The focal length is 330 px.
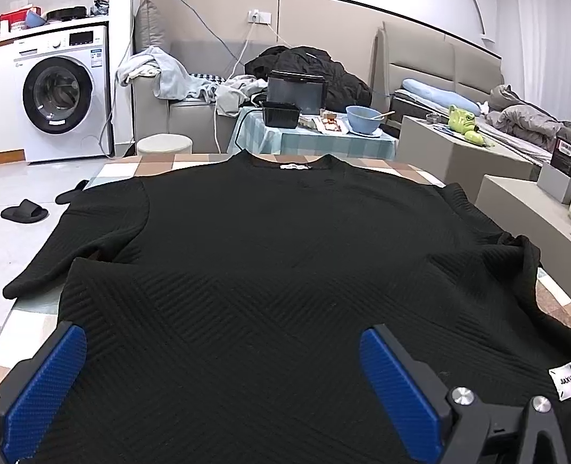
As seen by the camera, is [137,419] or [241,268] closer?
[137,419]

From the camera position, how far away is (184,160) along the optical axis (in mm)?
671

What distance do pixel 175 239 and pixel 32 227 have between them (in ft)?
4.397

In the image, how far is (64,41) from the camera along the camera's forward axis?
146.2cm

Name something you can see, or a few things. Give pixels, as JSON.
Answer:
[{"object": "white label", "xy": [567, 380]}]

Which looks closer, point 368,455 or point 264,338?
point 368,455

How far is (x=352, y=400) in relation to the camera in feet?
0.714

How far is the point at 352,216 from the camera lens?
0.472 metres

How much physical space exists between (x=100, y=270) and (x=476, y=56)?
14.163ft

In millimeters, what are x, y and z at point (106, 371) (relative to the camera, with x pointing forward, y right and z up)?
(194, -124, -102)

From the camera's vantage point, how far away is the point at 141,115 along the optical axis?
1.681 m

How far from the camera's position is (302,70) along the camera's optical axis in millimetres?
1985

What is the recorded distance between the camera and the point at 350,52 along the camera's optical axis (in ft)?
9.427

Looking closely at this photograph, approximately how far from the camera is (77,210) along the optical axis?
0.391m

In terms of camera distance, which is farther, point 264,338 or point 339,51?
point 339,51

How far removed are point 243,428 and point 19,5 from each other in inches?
132.97

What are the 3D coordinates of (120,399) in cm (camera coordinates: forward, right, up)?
(18.0, -10.6, -11.5)

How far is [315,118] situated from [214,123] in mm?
678
